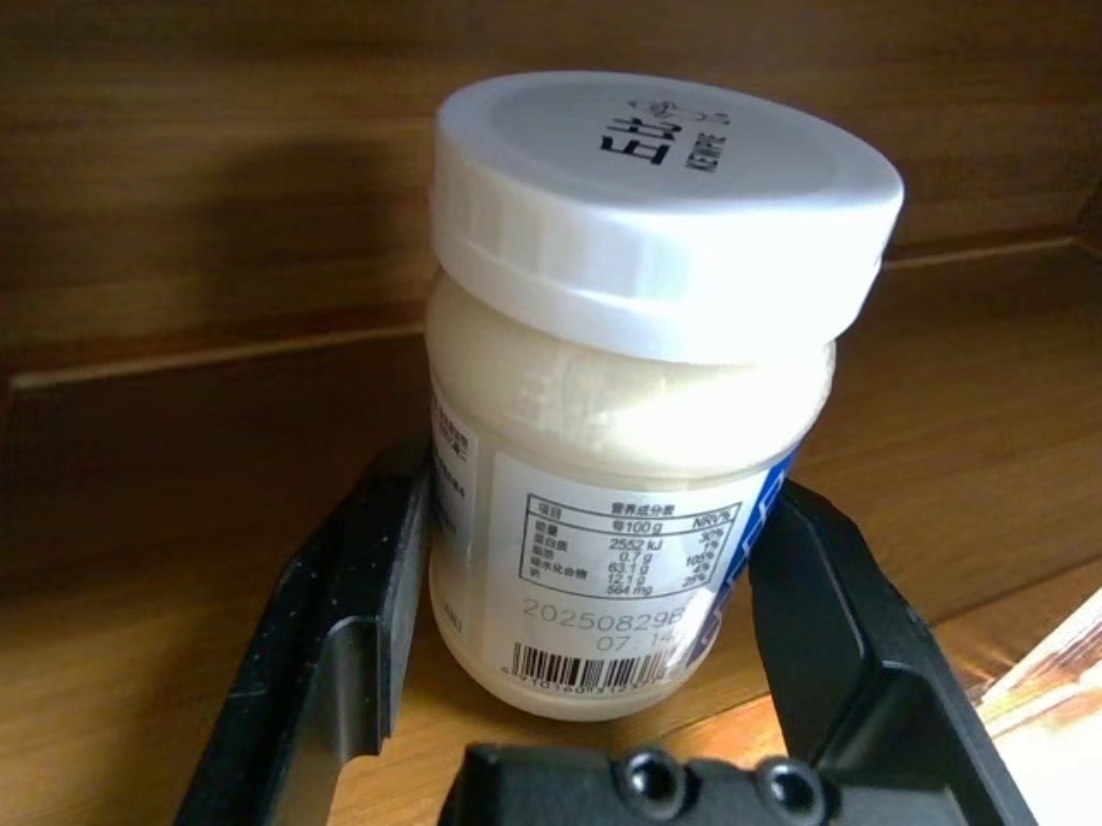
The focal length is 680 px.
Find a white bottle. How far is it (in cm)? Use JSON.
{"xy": [660, 248], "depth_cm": 6.0}
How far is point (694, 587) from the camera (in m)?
0.09
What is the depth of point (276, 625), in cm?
6.9
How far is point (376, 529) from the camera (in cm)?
8.1
